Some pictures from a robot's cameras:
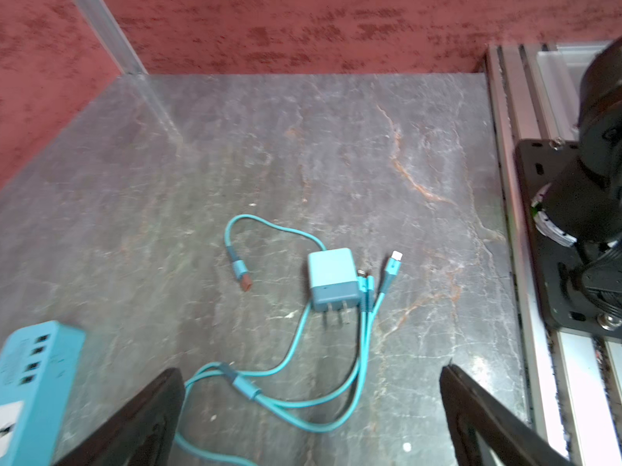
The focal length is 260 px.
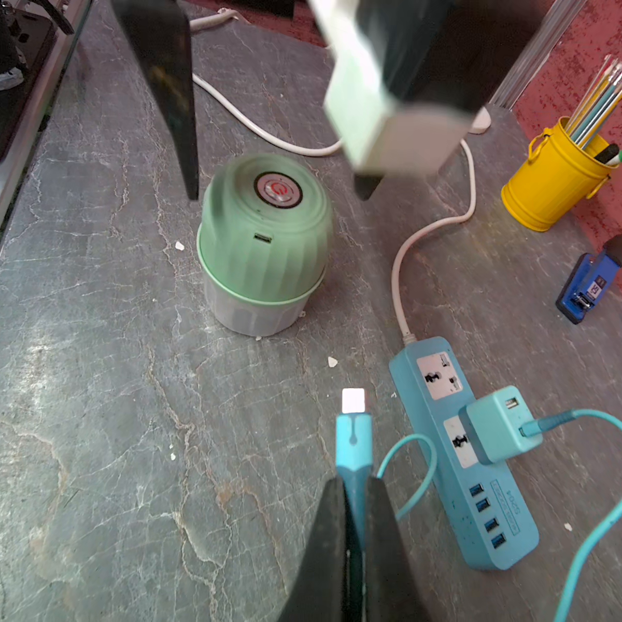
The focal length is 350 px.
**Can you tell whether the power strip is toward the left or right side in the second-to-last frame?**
Left.

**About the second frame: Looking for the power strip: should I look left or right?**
Right.

